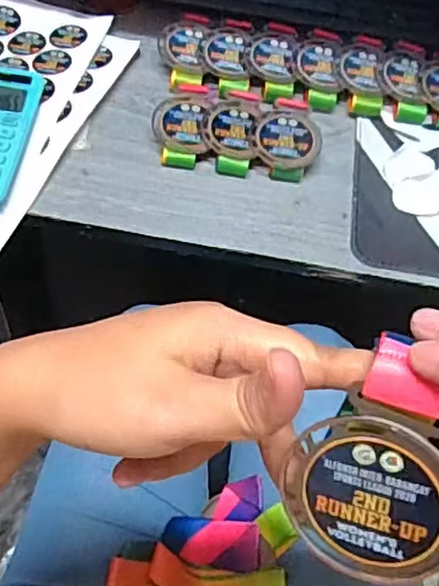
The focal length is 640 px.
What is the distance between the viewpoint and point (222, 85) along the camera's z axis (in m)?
0.59

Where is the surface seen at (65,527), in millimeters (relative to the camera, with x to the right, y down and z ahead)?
(-127, 193, 508)

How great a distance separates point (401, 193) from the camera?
0.55m

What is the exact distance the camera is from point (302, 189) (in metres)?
0.56

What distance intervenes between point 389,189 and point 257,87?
0.16m

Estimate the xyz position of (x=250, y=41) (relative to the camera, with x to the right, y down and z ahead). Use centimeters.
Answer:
(2.8, -23.9, 61.7)

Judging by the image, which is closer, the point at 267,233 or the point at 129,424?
the point at 129,424

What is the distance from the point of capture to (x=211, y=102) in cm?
57.3

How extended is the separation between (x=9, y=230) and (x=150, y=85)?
21.0 centimetres

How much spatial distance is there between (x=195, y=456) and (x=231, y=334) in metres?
0.06

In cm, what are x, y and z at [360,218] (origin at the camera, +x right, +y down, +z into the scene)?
(11.6, -6.1, 54.3)

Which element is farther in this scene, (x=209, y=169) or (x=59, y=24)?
(x=59, y=24)

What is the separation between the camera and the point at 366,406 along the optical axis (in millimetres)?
220

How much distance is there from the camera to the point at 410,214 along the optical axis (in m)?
0.54

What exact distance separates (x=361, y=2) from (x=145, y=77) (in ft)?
0.77

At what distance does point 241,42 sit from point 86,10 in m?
0.16

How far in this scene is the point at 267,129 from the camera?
1.831 feet

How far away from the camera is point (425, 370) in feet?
0.68

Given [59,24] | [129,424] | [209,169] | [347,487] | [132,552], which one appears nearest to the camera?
[129,424]

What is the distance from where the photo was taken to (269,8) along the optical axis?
2.138ft

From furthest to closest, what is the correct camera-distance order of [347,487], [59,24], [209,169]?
1. [59,24]
2. [209,169]
3. [347,487]

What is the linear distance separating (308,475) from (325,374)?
0.04 m

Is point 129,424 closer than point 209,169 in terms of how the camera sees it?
Yes
